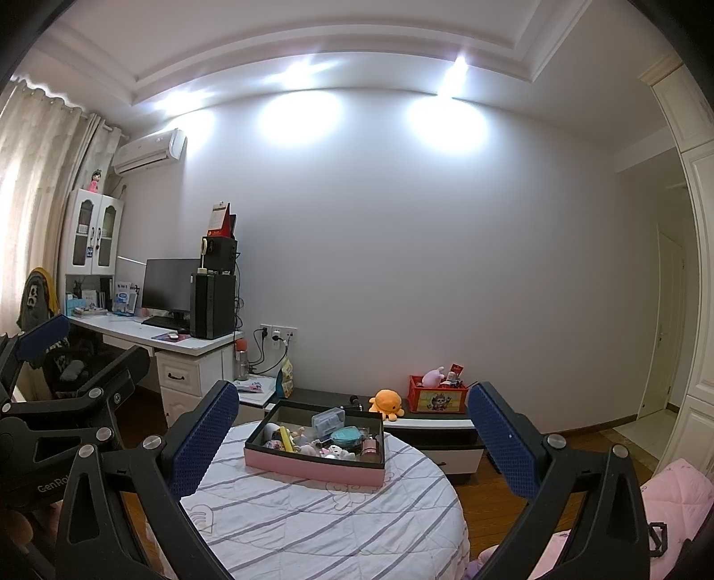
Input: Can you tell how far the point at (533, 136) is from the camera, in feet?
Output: 4.9
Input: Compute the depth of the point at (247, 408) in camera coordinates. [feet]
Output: 4.3
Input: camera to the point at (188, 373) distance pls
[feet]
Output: 3.9
